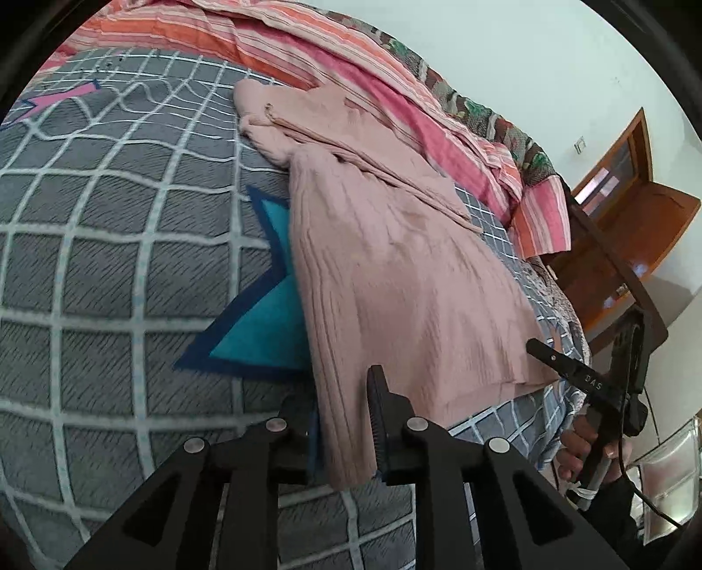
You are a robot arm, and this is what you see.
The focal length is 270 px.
How far is the spot at x=483, y=453 from me, looking through this camera? -> 6.5cm
is the spot at x=144, y=237 more distant from the lens than the spot at x=477, y=286
Answer yes or no. -> no
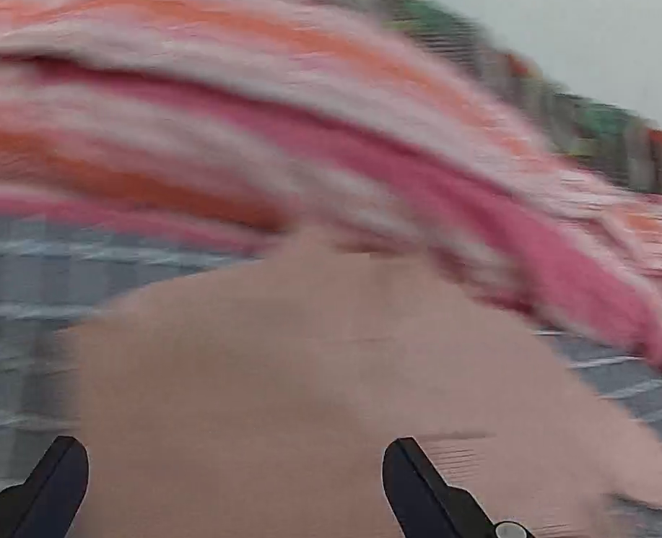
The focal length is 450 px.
How far is the spot at x=284, y=294 from me, looking through this camera? -> 28.4cm
is the spot at x=590, y=360 more distant from the lens than the spot at x=246, y=159
Answer yes or no. -> yes
